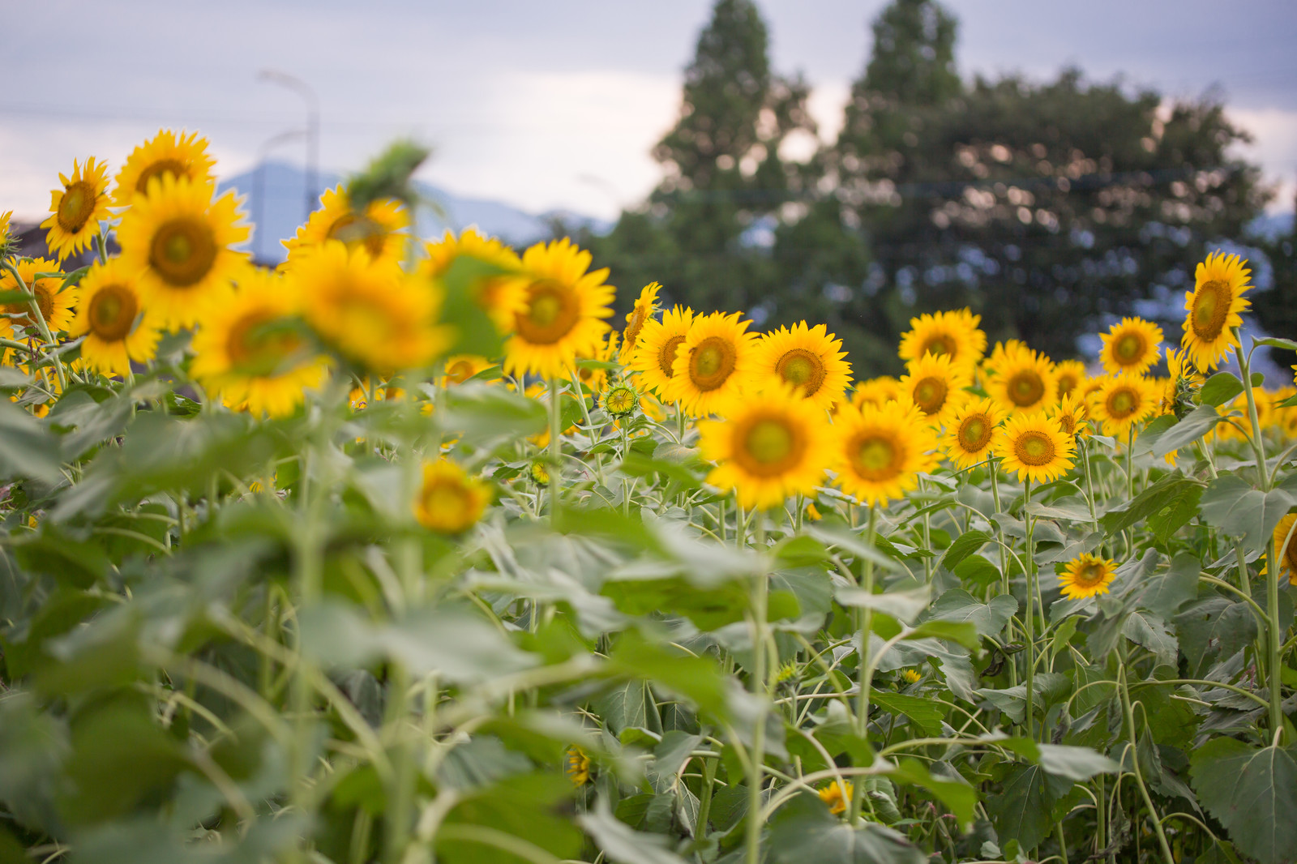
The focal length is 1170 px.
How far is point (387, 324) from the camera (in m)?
1.12
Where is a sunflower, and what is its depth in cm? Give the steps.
Location: (181, 246)
Opposite edges: (173, 327), (187, 178)
Size in pixels = √((187 - 173)² + (327 - 178)²) = 150 px
Actual size ≈ 18.2 cm
Depth = focal length · actual size / size in pixels = 1170 · 18.2 / 150 = 142.0 cm
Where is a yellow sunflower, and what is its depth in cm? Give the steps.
Location: (370, 309)
Opposite edges: (297, 259), (438, 353)
Size in pixels = √((438 - 297)² + (353 - 259)²) = 169 px
Actual size ≈ 16.3 cm
Depth = focal length · actual size / size in pixels = 1170 · 16.3 / 169 = 112.8 cm
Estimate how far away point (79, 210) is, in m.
1.84
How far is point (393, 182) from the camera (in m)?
1.18
